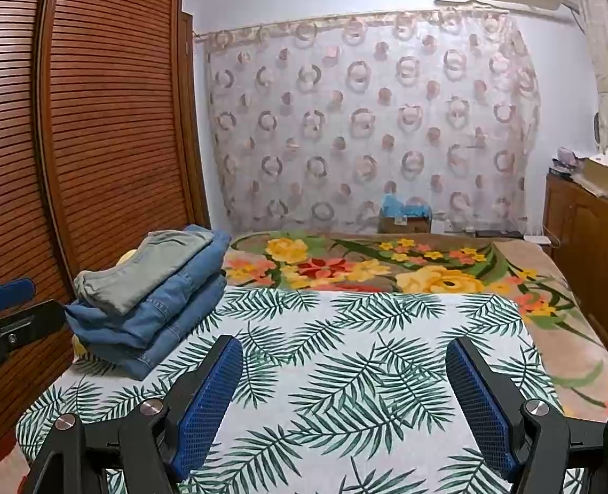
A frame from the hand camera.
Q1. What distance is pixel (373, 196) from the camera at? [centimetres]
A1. 217

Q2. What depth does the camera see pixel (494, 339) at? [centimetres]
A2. 38

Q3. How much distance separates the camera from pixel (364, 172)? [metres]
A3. 2.13

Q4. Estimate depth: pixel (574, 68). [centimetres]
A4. 142

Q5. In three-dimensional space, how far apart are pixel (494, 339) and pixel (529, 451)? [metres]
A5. 0.40

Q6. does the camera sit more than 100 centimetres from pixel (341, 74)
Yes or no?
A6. yes

